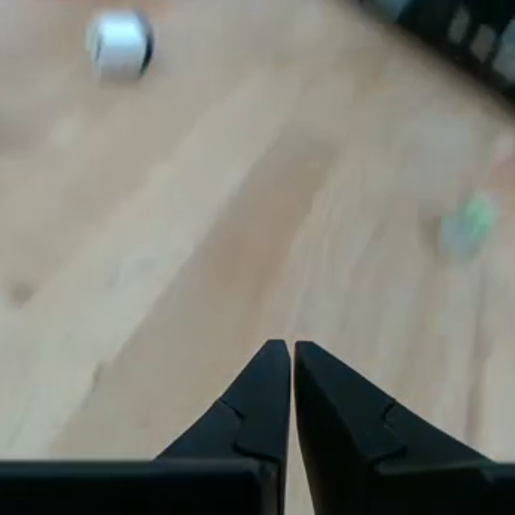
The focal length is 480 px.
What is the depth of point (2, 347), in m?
0.199
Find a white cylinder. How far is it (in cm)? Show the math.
Position in the image: (119, 43)
Endpoints: (87, 45), (152, 45)
Apparent size = 152 − 87 = 65 px
True size ≈ 4.2 cm
Depth = focal length × true size / apparent size = 480 × 4.2 / 65 = 31.0 cm
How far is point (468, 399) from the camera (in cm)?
29.0
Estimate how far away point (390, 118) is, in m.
0.444
